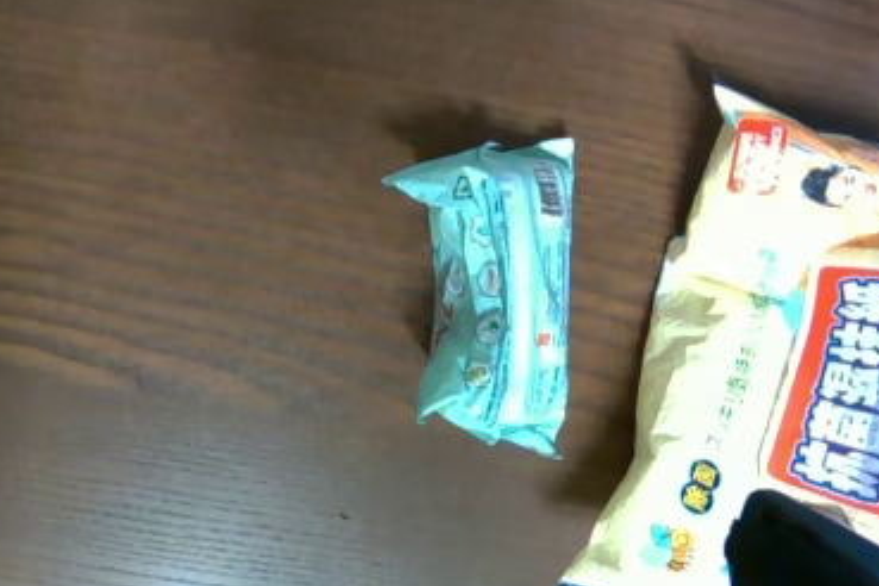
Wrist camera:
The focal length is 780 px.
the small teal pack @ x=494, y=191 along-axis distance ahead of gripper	19.3 centimetres
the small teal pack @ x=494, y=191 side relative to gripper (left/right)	Right
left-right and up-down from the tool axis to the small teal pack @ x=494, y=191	5.3 centimetres to the right, 2.8 centimetres down
